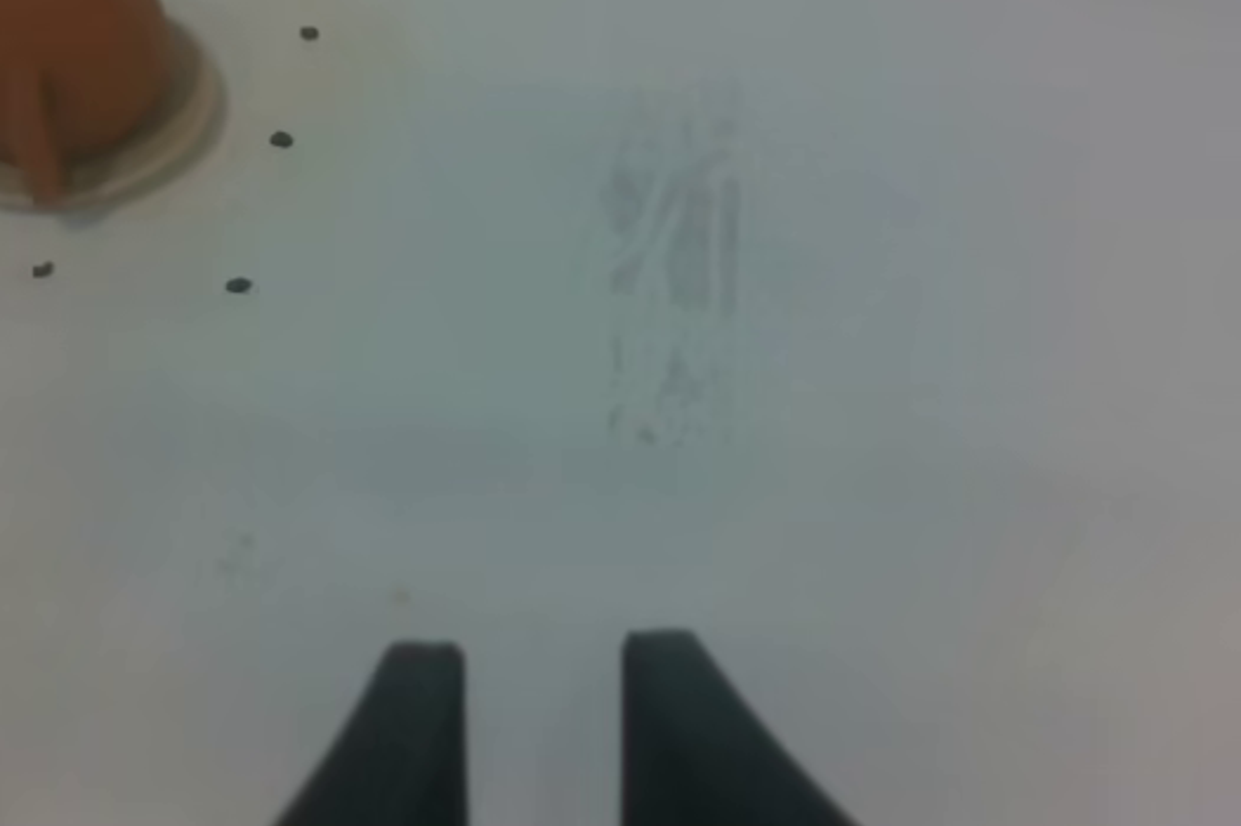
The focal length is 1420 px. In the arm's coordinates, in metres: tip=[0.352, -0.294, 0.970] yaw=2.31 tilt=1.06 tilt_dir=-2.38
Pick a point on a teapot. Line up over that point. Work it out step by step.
Teapot: pixel (24, 31)
Spot straight below the gripper: below the picture
Offset right in the picture ~ -0.155 m
Offset up in the picture ~ 0.312 m
Picture right, in the arm's axes = (cos(yaw), sin(yaw)) = (cos(2.31), sin(2.31)) = (-0.674, 0.739)
Picture up, in the arm's axes = (-sin(yaw), cos(yaw)) = (-0.739, -0.674)
Move = offset right * picture right + offset up * picture up = -0.155 * (-0.674, 0.739) + 0.312 * (-0.739, -0.674) = (-0.126, -0.325) m
New position = tip + move = (0.352, -0.294) + (-0.126, -0.325) = (0.226, -0.619) m
Length of the move = sqrt((-0.126)**2 + (-0.325)**2) = 0.349 m
Lined up to begin with (within 0.02 m)? 0.349 >= 0.02, so no
